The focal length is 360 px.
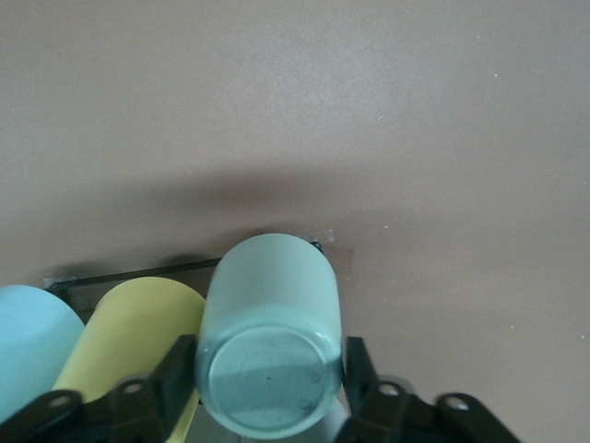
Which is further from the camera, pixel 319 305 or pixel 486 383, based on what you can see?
pixel 486 383

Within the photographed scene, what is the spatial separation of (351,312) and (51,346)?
212mm

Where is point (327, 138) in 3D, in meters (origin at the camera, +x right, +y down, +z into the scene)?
(0.023, -0.063, 0.268)

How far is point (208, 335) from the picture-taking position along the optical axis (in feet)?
0.43

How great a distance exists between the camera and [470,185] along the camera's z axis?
11.08 inches

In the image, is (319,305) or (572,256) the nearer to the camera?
(319,305)

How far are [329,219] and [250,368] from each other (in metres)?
0.17

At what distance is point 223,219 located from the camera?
0.28 m

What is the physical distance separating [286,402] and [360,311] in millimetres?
180

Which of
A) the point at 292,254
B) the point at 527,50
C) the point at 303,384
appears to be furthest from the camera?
the point at 527,50

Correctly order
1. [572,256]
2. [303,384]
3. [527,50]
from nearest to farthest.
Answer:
[303,384]
[527,50]
[572,256]

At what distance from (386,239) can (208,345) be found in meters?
0.19

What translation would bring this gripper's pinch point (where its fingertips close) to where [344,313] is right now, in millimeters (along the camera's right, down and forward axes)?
(51, 17, 139)

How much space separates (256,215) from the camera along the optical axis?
10.99 inches

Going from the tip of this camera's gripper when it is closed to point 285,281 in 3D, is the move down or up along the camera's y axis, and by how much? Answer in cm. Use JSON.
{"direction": "up", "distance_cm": 3.5}

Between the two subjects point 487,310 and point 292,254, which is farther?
point 487,310

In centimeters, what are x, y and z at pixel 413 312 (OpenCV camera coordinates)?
(10.0, 7.7, 30.6)

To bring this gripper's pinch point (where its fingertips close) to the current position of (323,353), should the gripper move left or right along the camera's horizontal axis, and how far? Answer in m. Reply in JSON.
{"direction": "right", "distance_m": 0.020}

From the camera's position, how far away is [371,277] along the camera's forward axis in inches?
11.65

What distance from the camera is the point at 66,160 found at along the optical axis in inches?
10.33

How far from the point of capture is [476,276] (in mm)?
301

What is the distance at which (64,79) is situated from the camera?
0.818 feet

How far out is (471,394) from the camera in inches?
12.94

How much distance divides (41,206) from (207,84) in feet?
0.52

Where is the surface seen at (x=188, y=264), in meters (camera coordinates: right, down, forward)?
(-0.087, 0.033, 0.285)

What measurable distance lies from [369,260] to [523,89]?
174mm

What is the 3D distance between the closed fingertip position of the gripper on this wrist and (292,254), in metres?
0.05
